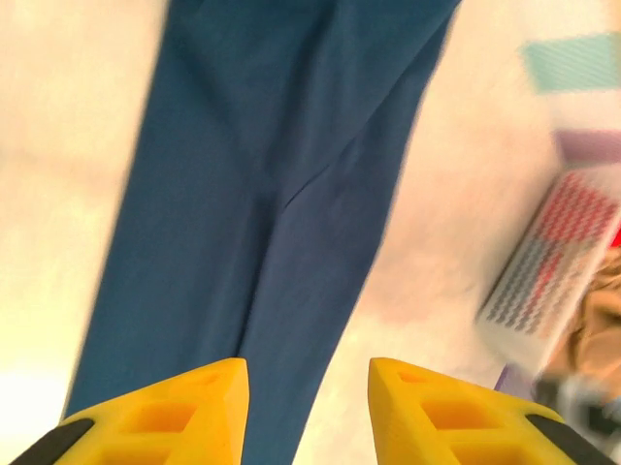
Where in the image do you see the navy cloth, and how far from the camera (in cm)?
(281, 195), 27.3 cm

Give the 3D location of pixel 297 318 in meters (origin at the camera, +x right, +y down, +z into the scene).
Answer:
(-0.006, 0.070, 0.315)

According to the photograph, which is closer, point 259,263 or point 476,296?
point 259,263

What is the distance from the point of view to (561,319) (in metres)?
0.44

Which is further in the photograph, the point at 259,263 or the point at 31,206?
the point at 259,263

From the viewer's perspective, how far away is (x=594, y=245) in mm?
460

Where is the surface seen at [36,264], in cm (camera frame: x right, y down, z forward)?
(-13.7, 1.6, 19.2)

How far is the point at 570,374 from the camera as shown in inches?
18.96

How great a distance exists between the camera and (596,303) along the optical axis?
0.49m

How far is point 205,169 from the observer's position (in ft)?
0.76

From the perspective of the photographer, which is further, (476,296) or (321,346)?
(476,296)

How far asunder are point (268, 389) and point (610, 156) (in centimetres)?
55.6

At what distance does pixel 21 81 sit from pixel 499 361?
2.295 feet

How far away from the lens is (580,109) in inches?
18.47

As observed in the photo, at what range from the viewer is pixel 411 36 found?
30.4cm

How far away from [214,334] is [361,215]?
0.15 m

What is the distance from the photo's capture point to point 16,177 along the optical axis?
0.18 m

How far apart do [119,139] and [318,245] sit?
165 mm
